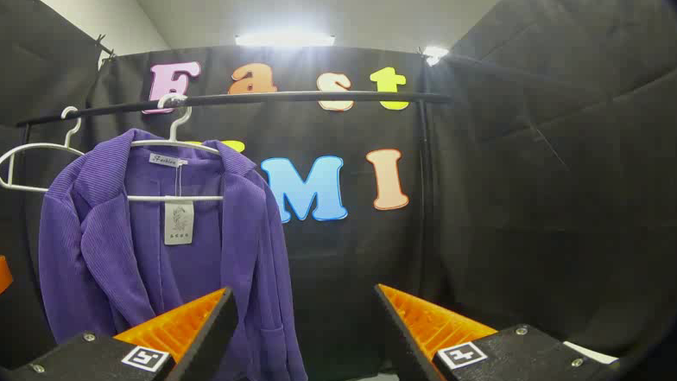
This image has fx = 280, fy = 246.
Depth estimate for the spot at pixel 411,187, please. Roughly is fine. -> about 47 in
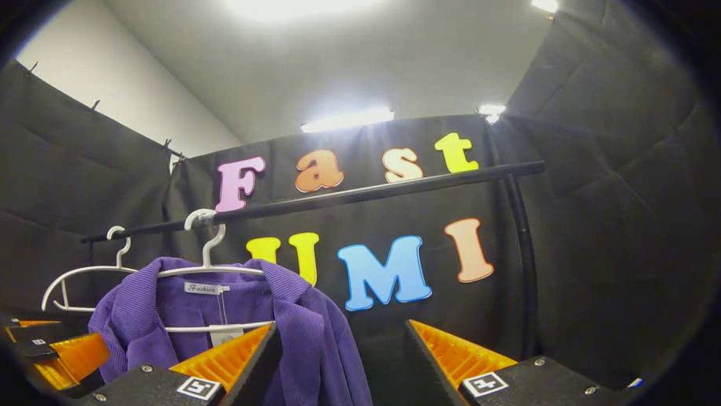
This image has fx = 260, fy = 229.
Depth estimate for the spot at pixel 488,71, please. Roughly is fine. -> about 89 in
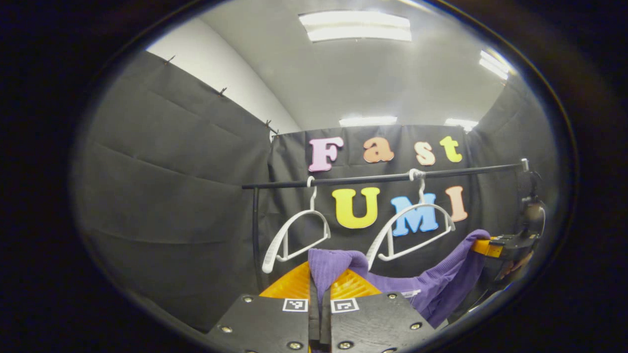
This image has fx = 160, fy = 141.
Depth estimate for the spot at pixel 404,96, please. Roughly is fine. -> about 81 in
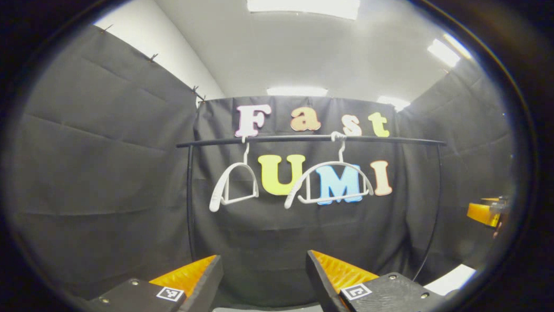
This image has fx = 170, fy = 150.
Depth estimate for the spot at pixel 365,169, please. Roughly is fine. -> about 43 in
